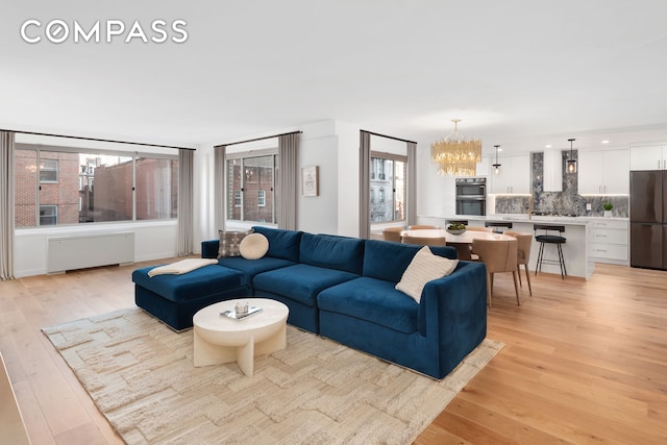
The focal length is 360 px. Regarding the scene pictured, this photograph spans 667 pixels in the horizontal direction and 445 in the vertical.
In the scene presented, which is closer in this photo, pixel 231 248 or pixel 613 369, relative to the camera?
pixel 613 369

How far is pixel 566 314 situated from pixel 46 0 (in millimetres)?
5335

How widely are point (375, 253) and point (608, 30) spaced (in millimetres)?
2574

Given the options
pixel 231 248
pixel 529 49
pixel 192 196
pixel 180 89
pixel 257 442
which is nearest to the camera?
pixel 257 442

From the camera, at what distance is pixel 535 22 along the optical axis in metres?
2.52

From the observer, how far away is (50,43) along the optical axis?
281 cm

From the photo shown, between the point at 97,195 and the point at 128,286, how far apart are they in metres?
2.71

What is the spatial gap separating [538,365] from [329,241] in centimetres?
241

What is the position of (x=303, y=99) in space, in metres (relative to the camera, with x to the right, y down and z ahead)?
(-0.37, -1.52, 4.49)

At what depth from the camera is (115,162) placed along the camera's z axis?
288 inches

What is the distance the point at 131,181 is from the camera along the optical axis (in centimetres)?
752

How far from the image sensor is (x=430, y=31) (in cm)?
265

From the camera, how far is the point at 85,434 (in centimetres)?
210

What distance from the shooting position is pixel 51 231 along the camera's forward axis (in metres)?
6.41

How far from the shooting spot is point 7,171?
577 cm

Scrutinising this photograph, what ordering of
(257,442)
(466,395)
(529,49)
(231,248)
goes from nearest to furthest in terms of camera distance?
(257,442) < (466,395) < (529,49) < (231,248)

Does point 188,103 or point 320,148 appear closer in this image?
point 188,103

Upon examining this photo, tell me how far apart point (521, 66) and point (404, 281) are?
7.33 feet

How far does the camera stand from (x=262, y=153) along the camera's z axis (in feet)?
23.5

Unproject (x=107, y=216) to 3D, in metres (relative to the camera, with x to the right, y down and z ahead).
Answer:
(-4.49, -0.12, 7.25)

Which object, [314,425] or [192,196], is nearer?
[314,425]

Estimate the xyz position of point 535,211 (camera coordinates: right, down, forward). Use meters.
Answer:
(4.49, -0.26, 8.11)

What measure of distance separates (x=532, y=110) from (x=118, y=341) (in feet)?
18.5
